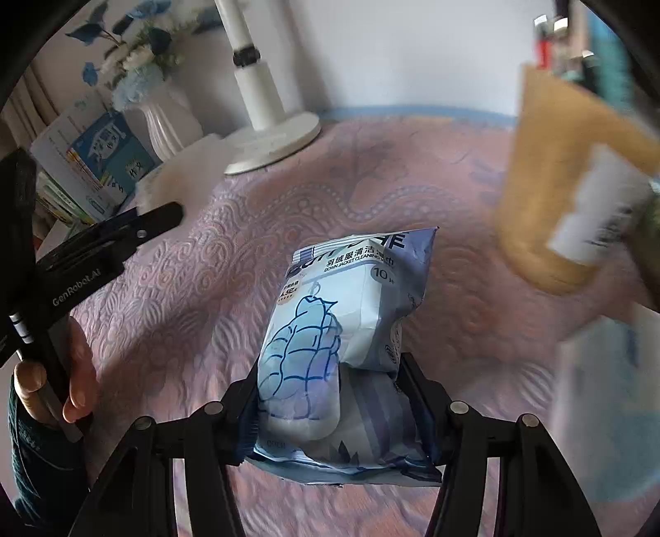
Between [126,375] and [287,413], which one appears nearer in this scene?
[287,413]

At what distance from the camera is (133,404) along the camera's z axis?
0.490ft

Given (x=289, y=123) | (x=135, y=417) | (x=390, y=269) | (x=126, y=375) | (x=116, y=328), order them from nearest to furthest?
(x=390, y=269) < (x=135, y=417) < (x=126, y=375) < (x=116, y=328) < (x=289, y=123)

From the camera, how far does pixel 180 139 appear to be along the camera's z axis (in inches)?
12.20

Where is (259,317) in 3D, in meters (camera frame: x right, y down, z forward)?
(-0.048, 0.017, 0.161)

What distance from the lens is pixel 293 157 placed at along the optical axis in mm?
248

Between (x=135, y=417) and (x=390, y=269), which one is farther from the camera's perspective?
(x=135, y=417)

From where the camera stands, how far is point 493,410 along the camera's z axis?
0.103 meters

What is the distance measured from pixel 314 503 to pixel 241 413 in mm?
78

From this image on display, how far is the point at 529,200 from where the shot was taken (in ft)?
0.331

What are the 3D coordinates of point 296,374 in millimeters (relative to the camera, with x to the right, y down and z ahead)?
(-13, 28, 84)

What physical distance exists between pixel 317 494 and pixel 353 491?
0.061ft

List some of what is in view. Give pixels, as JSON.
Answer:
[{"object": "brown paper bag", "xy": [548, 198]}]

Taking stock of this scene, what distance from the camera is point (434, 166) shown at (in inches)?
7.69

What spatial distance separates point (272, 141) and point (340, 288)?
251 mm

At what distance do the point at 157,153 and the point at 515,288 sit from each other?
52.1 cm

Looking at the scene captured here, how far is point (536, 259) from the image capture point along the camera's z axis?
0.377 ft

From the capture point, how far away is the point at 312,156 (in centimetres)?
24.0
